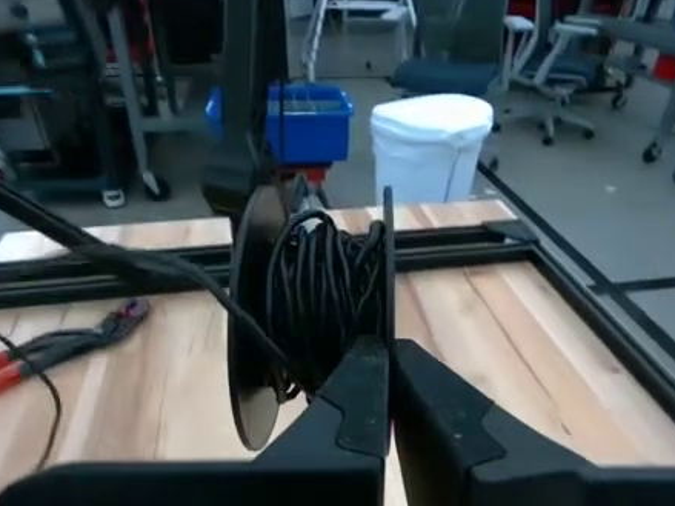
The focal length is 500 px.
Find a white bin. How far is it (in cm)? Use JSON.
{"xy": [431, 139], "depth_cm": 165.2}
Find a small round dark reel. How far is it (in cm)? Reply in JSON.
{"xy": [311, 292], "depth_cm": 12.6}
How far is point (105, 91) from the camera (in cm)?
239.4
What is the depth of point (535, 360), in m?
0.511
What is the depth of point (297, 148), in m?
1.984
